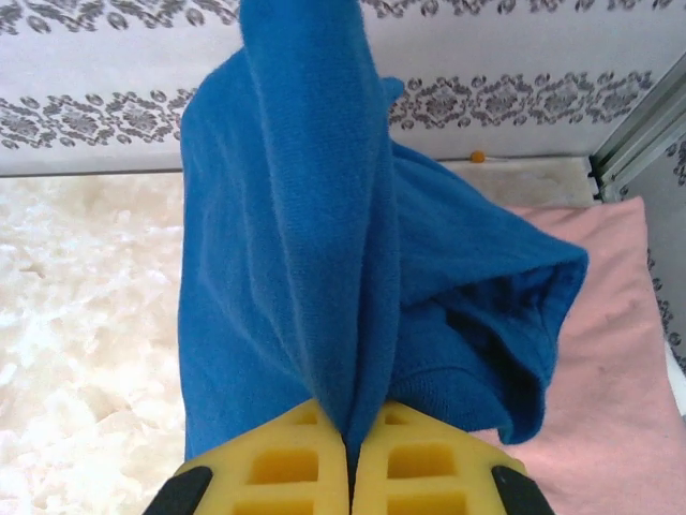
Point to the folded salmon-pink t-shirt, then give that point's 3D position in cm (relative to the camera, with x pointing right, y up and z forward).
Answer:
(627, 353), at (20.7, -6.6, 30.3)

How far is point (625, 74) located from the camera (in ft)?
1.267

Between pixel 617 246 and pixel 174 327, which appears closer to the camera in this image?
pixel 617 246

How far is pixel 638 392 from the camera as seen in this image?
11.49 inches

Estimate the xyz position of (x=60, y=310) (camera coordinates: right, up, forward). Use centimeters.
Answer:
(-28.1, -4.8, 41.6)

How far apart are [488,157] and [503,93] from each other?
3.75 inches

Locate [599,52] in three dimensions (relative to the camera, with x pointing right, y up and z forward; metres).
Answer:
(0.223, 0.182, 0.362)

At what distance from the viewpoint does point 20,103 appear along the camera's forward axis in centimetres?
38.6

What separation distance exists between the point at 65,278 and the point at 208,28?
286mm

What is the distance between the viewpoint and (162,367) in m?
0.395

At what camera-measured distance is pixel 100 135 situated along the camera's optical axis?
43.2 centimetres

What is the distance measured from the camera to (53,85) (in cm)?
36.8

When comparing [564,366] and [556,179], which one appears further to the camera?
[556,179]

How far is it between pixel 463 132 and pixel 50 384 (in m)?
0.482

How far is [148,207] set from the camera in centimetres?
45.7

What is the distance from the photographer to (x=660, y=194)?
1.442 feet

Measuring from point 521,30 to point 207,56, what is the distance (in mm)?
259

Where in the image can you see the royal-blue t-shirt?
[310,247]

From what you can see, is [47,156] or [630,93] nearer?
[630,93]
